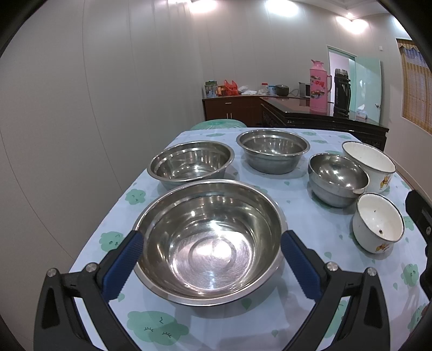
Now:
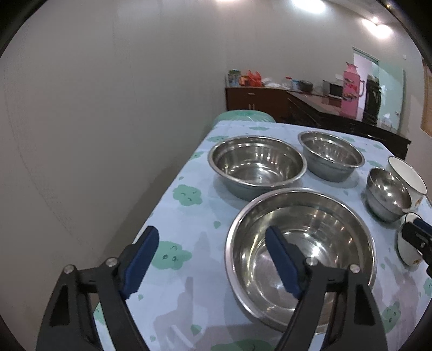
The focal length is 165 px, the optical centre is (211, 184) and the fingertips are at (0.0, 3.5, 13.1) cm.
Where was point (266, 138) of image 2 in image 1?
[200, 142]
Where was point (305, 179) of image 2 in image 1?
[243, 175]
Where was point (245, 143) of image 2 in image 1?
[182, 150]
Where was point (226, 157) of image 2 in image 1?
[165, 164]
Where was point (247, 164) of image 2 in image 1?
[186, 167]
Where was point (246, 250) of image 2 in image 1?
[159, 240]
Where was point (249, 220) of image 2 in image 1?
[156, 214]
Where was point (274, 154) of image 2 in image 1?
[210, 155]
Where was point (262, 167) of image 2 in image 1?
[198, 168]
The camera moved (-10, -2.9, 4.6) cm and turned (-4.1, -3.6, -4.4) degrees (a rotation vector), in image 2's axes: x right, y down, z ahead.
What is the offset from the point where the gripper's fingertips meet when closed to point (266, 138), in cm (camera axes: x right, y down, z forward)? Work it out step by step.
Match in image 1: (200, 142)
Lens distortion: too large to triangulate
Estimated depth ≈ 32.4 cm
Right of the camera ≈ 11.7 cm
Down from the camera ≈ -9.8 cm
From the fingertips = (right, down, depth) − fingertips = (11.7, -9.8, 32.4) − (0.0, 3.5, 13.1) = (11.7, -13.3, 19.3) cm
Would closing now pinch that exact spot? no
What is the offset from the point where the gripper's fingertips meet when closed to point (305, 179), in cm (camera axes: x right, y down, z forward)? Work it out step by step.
Match in image 1: (243, 175)
Lens distortion: too large to triangulate
Estimated depth ≈ 29.6 cm
Right of the camera ≈ 19.1 cm
Down from the camera ≈ -1.0 cm
From the fingertips = (right, down, depth) − fingertips = (19.1, -1.0, 29.6) − (0.0, 3.5, 13.1) = (19.1, -4.5, 16.5) cm
Would closing now pinch that exact spot? no
